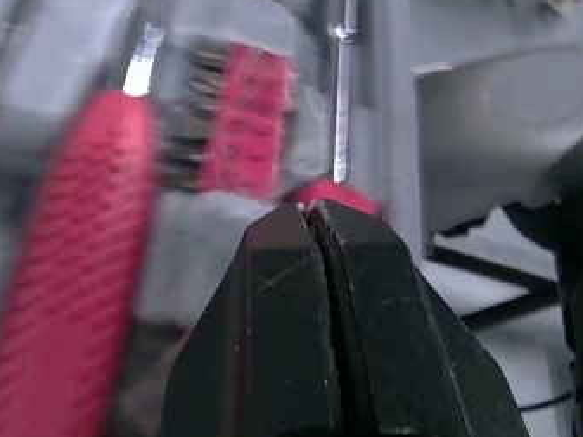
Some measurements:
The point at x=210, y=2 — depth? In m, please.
The point at x=210, y=2 sits 0.178 metres from the camera.
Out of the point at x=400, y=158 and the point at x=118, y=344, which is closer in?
In the depth comparison of the point at x=400, y=158 and the point at x=118, y=344, the closer one is the point at x=118, y=344.
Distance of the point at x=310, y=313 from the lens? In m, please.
The point at x=310, y=313 lies at roughly 0.067 metres from the camera.
